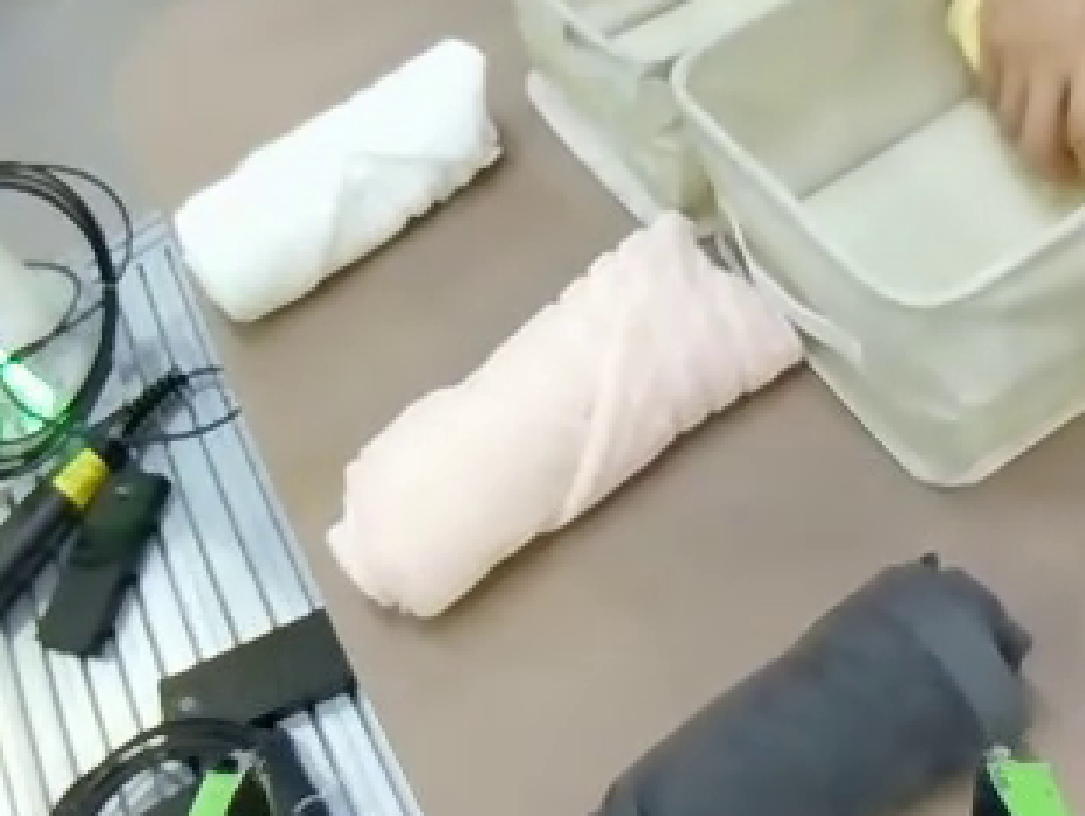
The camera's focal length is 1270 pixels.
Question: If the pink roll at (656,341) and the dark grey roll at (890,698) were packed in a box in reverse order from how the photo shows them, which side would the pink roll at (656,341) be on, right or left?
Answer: Right.

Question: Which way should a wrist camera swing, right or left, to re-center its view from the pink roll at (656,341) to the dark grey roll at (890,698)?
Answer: Right.

